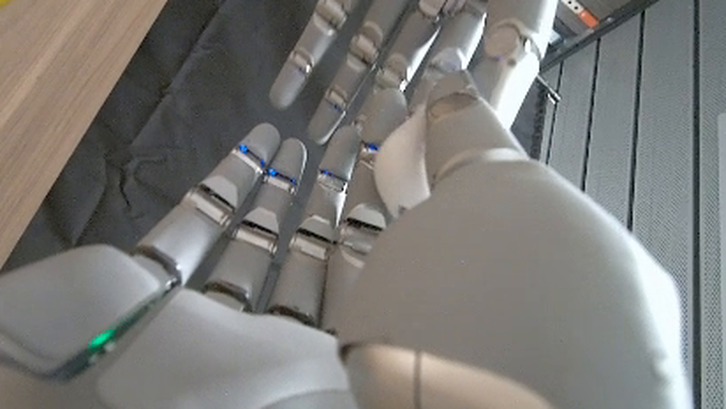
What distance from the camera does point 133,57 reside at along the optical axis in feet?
1.695

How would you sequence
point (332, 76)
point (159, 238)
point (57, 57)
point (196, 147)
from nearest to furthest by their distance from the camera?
point (159, 238), point (57, 57), point (196, 147), point (332, 76)

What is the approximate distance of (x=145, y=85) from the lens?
0.519 metres

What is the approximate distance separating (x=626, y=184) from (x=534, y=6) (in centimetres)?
173.9

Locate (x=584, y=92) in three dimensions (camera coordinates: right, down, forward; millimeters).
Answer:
(1030, -483, 2009)

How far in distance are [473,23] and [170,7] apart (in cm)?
52.8

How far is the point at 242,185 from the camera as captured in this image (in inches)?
5.28

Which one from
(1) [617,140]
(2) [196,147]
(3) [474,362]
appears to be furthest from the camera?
(1) [617,140]

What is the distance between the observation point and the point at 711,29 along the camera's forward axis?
1.666 meters

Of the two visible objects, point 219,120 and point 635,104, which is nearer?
point 219,120

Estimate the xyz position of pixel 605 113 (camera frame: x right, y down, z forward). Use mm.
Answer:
(1040, -359, 1856)

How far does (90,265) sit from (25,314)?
0.014 meters

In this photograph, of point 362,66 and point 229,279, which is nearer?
point 229,279

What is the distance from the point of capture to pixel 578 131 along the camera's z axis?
1912 millimetres

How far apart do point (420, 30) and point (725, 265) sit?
1.486 m

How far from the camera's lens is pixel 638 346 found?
0.051 m

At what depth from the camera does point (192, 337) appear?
6.3cm

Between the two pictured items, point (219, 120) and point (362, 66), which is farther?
point (219, 120)

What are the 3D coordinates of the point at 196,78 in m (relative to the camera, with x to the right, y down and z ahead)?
(-0.250, -0.173, 0.567)

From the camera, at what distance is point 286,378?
6.3 centimetres

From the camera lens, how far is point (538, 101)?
3.561 feet

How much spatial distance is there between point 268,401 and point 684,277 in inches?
63.74

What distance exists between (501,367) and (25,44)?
368mm
